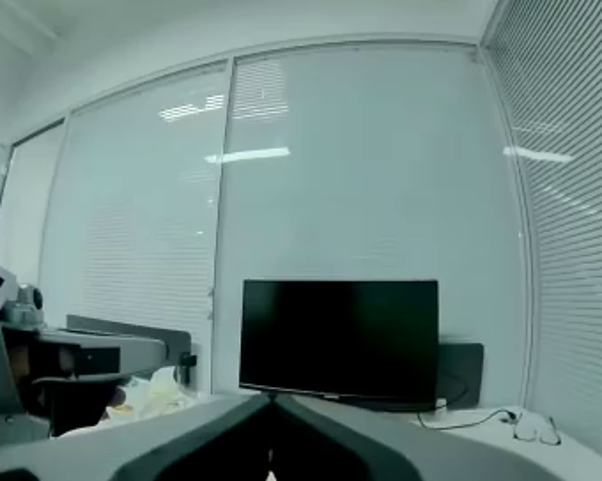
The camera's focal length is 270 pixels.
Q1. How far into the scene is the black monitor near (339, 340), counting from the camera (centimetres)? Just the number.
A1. 78.8

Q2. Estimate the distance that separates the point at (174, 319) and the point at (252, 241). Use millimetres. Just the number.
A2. 493

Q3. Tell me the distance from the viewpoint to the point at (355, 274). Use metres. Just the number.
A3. 1.004

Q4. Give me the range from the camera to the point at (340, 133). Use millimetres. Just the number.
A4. 1130

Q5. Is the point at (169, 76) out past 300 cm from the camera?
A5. No.

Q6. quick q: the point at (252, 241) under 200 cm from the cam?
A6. Yes.

